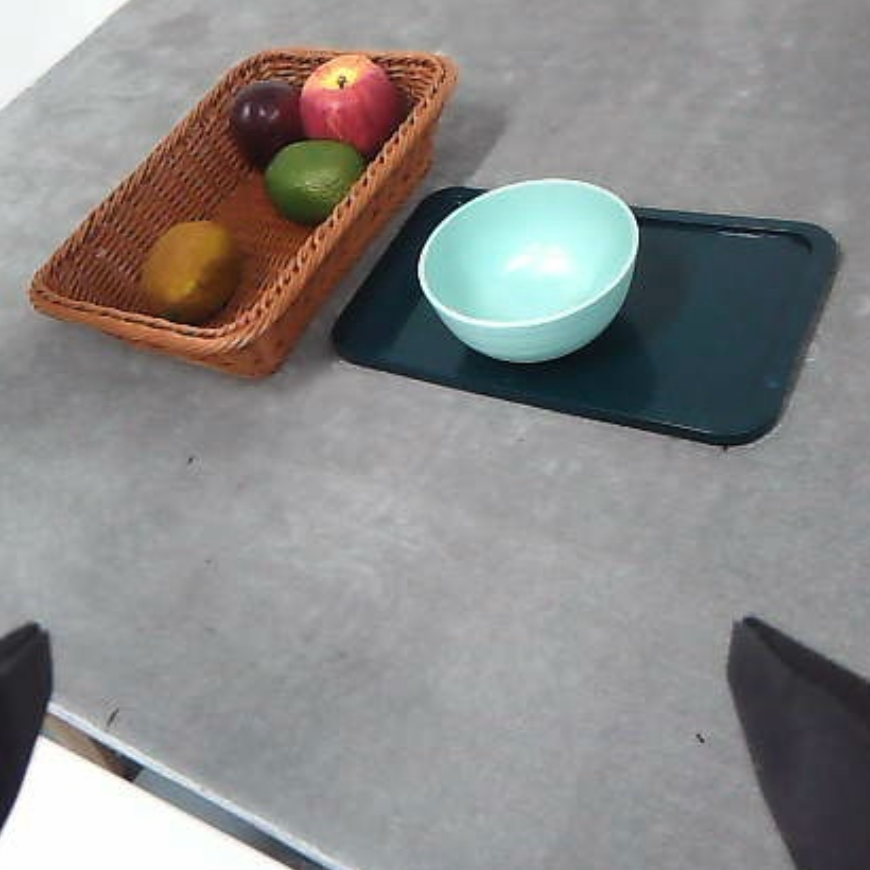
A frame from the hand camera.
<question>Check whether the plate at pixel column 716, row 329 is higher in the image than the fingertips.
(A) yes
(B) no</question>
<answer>(A)</answer>
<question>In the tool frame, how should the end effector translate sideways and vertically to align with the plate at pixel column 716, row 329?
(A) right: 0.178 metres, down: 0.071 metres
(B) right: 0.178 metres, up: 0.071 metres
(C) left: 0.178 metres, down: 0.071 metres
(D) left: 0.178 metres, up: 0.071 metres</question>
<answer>(A)</answer>
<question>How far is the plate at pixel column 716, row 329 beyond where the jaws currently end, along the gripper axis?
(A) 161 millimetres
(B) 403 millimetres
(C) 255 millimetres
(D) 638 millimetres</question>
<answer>(B)</answer>
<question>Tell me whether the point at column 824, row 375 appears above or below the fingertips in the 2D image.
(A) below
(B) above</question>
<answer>(B)</answer>
